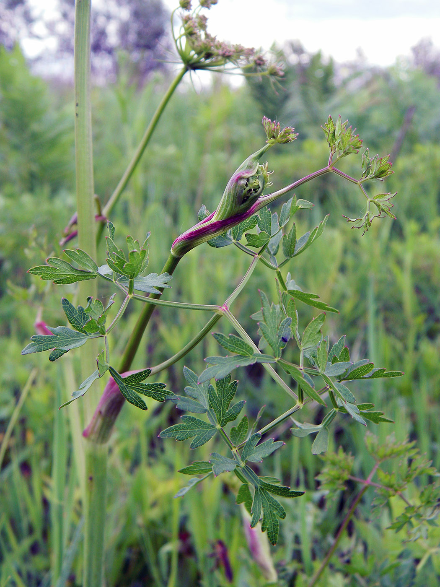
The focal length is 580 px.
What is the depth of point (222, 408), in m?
0.292
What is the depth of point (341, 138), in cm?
27.4
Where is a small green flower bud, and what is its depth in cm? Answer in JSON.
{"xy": [243, 186], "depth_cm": 25.2}
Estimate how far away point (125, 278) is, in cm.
28.1
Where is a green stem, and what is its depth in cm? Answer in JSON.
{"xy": [142, 145], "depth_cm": 36.6}
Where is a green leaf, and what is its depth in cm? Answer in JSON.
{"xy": [57, 340], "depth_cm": 27.2}
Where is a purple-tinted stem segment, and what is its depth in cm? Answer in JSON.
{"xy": [106, 412], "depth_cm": 32.6}
